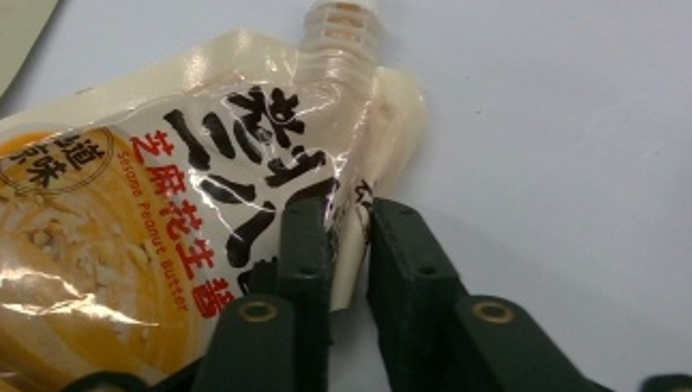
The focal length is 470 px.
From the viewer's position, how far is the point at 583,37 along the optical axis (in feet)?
0.497

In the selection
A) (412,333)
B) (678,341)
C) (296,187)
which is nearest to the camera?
(412,333)

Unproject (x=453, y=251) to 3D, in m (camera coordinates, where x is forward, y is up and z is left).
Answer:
(0.117, -0.014, -0.026)

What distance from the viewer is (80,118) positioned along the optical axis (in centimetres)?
9.9

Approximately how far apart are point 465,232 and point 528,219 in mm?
17

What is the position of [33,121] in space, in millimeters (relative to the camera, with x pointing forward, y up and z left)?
(96, 16, 68)

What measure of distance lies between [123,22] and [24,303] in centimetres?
9.9

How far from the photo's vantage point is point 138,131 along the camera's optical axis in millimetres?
88

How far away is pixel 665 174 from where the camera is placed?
5.22 inches

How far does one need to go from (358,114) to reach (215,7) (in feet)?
0.242

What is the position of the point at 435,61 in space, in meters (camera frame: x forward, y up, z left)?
(0.142, 0.040, -0.026)

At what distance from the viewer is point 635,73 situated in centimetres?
14.7

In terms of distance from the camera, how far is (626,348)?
0.111 metres

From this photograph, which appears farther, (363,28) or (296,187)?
(363,28)

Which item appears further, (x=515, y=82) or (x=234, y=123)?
(x=515, y=82)

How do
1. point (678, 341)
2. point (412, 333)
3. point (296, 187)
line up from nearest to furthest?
point (412, 333) < point (296, 187) < point (678, 341)

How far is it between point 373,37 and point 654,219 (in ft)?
0.282

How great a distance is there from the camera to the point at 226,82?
10.4 cm

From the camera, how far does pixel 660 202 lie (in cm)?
12.9

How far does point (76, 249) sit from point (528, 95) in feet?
0.405

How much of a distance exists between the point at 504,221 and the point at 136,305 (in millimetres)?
89

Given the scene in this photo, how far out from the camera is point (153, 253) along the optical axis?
8.0cm

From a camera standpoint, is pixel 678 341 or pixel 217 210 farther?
pixel 678 341
